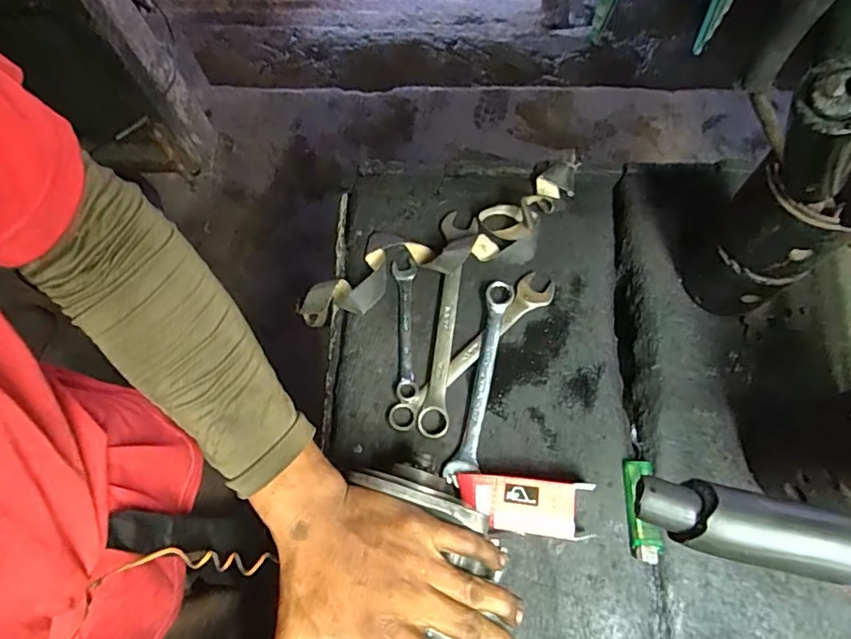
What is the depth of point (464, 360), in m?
0.499
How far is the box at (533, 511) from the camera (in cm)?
43.8
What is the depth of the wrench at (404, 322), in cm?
51.3
